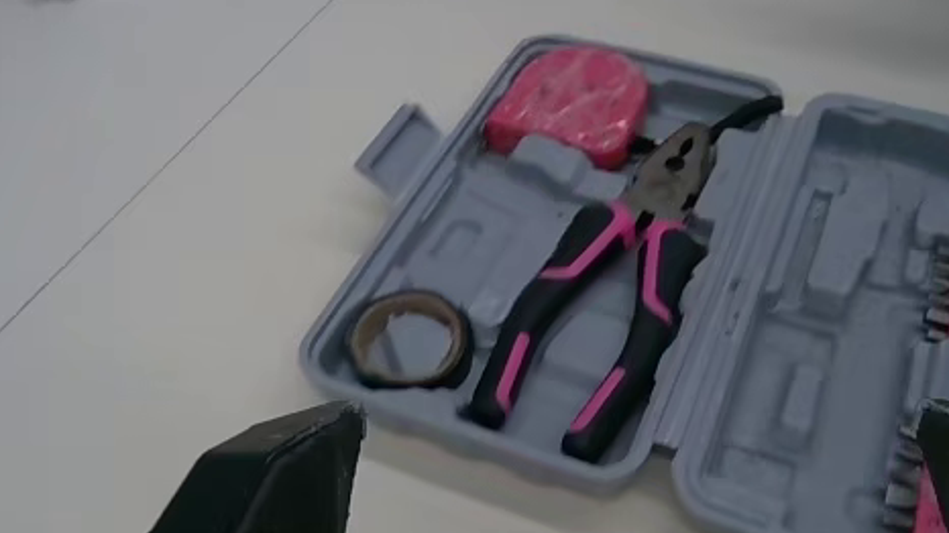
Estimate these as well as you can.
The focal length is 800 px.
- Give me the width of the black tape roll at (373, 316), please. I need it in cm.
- 4.3 centimetres
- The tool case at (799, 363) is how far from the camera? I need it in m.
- 0.259 metres from the camera.
